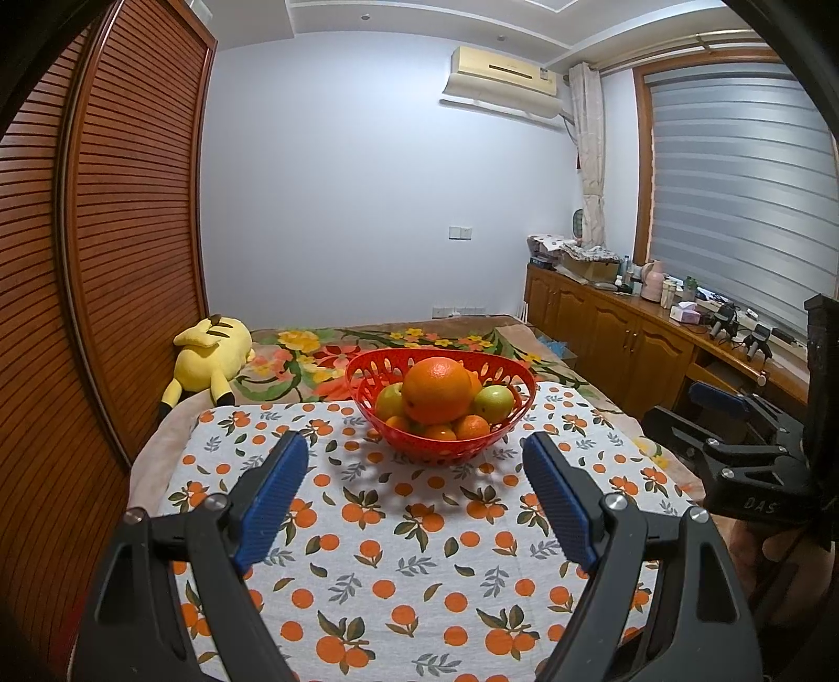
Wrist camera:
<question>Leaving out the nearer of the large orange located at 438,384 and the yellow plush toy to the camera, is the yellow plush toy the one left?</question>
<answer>yes</answer>
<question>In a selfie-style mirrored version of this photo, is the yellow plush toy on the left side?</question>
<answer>no</answer>
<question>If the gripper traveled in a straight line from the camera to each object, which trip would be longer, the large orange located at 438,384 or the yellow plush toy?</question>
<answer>the yellow plush toy</answer>
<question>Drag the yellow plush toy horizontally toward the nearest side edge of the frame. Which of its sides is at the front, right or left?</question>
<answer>left</answer>
